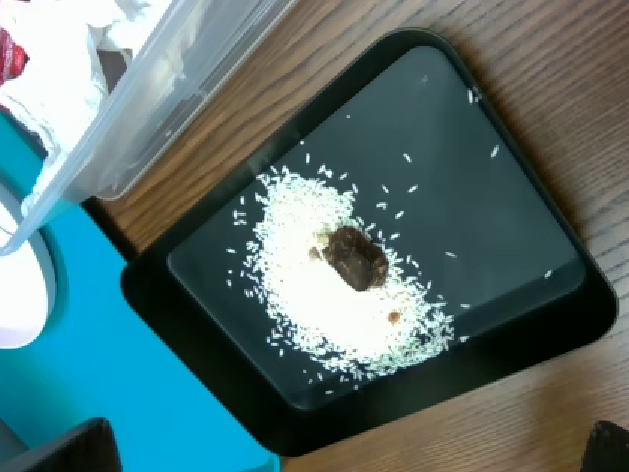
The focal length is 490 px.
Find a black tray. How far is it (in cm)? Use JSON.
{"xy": [403, 105], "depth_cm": 26.3}
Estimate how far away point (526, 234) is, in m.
0.278
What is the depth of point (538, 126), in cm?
25.1
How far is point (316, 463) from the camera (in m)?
0.427
